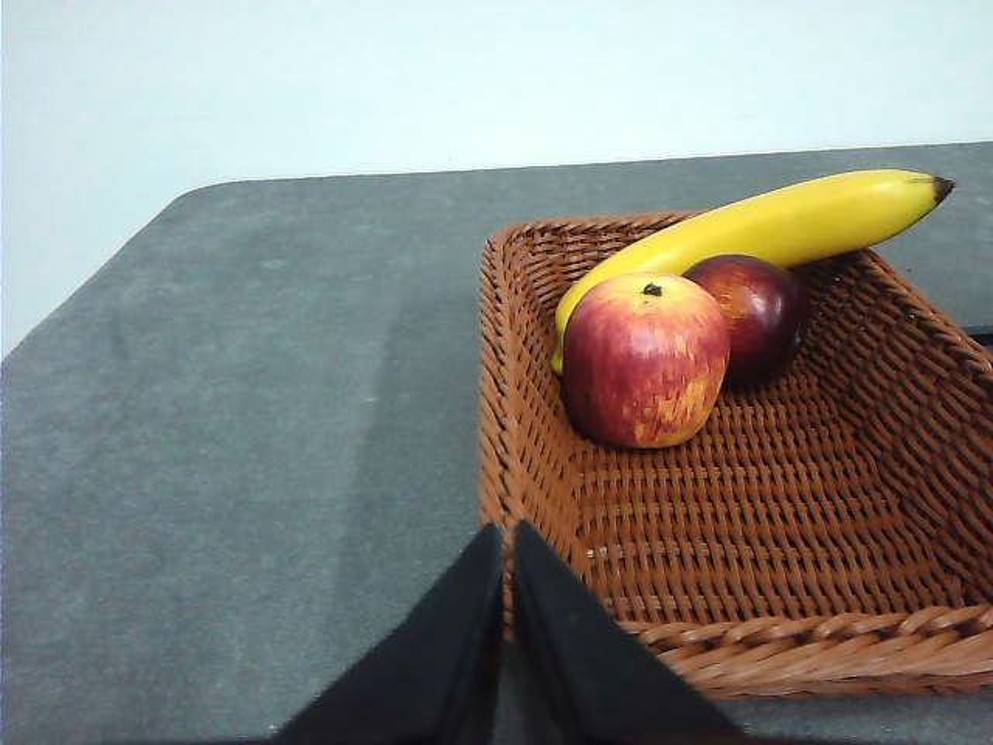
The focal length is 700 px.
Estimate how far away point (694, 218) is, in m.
0.393
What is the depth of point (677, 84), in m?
0.663
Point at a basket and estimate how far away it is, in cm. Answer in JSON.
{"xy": [801, 550], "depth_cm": 26.5}
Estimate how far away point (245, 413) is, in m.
0.367
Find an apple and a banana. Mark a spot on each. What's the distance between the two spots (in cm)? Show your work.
Apple: at (646, 348), depth ≈ 27.6 cm
Banana: at (818, 218), depth ≈ 33.7 cm
Gap across the image ≈ 11.4 cm
Depth gap = 33.7 − 27.6 = 6.1 cm
Total distance = √(gap across the image² + depth gap²) = √(11.4² + 6.1²) = 12.9 cm
